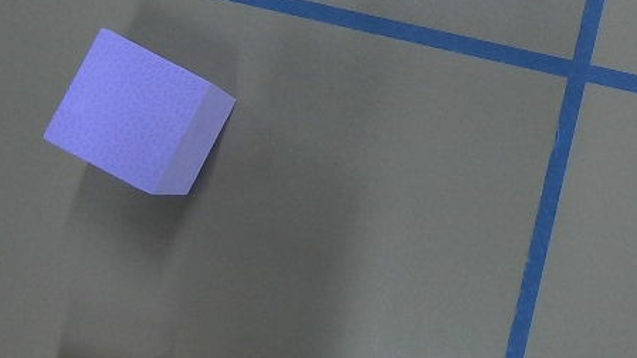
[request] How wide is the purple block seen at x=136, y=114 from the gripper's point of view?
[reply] 3.1 inches
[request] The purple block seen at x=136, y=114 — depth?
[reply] 12.4 inches
